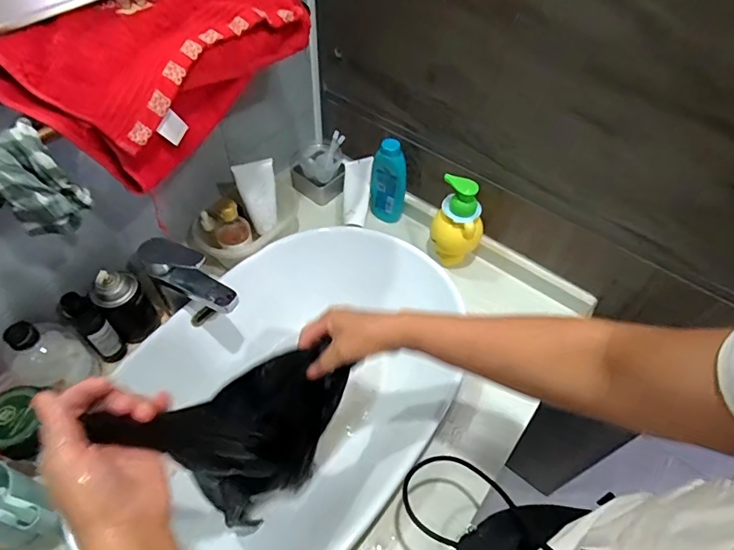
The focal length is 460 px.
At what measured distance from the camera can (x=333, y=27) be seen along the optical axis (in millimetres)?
741

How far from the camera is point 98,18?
0.469 m

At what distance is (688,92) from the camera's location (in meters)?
0.488

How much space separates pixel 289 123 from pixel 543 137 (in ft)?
1.488

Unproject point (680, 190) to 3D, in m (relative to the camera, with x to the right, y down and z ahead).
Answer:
(0.381, -0.103, 0.566)

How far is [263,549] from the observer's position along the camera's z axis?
0.565 meters

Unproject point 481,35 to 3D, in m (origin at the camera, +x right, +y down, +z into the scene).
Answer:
(0.147, -0.308, 0.597)

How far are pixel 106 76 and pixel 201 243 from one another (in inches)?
12.67

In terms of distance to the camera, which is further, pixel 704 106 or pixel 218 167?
pixel 218 167

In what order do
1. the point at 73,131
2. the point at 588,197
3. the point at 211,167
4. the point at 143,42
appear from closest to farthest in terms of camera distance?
the point at 73,131 → the point at 143,42 → the point at 588,197 → the point at 211,167

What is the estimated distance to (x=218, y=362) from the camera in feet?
2.387

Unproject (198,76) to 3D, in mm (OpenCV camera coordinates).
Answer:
(-180, -213, 497)

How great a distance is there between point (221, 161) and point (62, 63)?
36.4 cm

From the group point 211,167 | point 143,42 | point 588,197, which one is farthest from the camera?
point 211,167

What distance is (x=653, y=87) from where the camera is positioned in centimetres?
50.8

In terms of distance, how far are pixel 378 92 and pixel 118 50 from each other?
0.422 meters

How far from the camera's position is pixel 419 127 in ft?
2.503

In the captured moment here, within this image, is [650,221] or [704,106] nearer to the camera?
[704,106]

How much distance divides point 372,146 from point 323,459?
1.785 feet

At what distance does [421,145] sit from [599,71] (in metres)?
0.305

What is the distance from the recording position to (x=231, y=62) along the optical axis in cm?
52.0

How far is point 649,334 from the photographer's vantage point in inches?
13.90

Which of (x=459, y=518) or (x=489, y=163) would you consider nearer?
(x=459, y=518)
